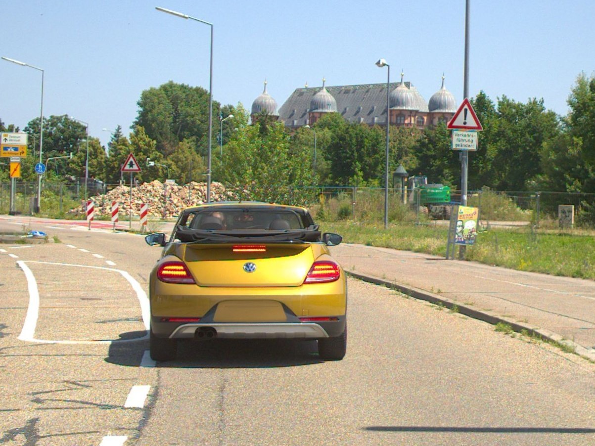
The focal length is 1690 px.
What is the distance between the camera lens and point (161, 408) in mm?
12377

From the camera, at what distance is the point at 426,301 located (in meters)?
24.5

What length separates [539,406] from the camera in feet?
41.3

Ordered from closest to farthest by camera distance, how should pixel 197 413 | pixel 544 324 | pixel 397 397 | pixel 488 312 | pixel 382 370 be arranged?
pixel 197 413 → pixel 397 397 → pixel 382 370 → pixel 544 324 → pixel 488 312

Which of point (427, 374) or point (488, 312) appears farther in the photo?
point (488, 312)

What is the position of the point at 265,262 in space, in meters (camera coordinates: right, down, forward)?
(-0.27, 0.33, 14.49)

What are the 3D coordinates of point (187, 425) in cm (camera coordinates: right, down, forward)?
(-74, 134, 1134)

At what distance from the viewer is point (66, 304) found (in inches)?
928

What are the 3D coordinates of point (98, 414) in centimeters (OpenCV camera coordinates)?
(-141, 135, 1208)

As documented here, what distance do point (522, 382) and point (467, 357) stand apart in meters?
2.10

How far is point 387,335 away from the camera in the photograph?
60.7ft

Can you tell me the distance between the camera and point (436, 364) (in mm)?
15502

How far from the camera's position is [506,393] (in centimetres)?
1336

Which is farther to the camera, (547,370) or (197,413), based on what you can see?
(547,370)

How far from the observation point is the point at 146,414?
12.1m

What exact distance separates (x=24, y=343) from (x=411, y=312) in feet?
20.8

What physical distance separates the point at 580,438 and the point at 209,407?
2.90 meters

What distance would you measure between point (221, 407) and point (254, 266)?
2.23 meters

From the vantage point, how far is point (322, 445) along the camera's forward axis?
10495 millimetres

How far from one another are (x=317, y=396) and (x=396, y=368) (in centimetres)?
199

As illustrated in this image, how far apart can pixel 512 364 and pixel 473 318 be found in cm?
525

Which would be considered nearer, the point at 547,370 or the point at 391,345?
the point at 547,370

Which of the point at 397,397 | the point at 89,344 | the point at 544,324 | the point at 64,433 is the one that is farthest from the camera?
the point at 544,324
